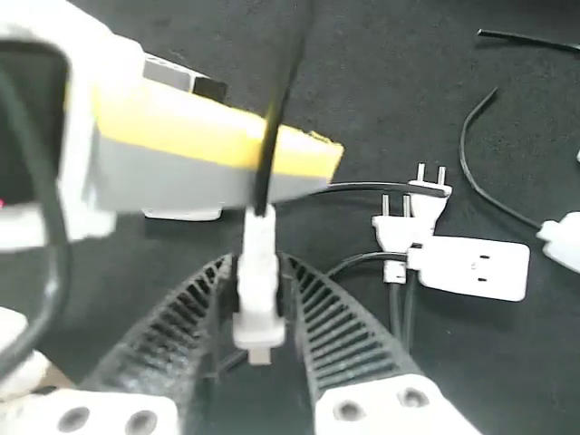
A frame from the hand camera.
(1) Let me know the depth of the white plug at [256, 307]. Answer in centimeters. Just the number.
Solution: 11.5
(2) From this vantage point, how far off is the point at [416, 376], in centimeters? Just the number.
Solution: 8.1
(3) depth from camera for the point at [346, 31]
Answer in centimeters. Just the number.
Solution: 31.9
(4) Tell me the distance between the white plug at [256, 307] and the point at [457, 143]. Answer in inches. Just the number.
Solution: 8.1
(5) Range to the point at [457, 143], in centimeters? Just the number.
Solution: 26.8
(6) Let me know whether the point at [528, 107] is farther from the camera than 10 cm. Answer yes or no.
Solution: yes
